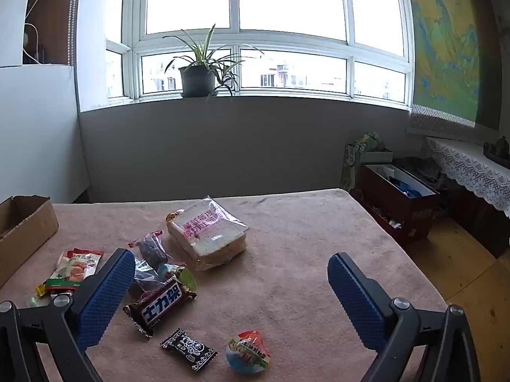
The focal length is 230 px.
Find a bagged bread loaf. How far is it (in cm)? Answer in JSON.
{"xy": [207, 236], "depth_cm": 30.9}
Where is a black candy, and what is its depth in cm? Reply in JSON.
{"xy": [189, 350], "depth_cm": 17.3}
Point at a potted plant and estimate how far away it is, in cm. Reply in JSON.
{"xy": [197, 75], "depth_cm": 77.6}
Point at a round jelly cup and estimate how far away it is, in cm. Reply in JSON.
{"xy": [248, 351], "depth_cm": 16.5}
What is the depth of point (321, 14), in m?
1.315
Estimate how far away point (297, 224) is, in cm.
38.2
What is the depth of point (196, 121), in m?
0.838
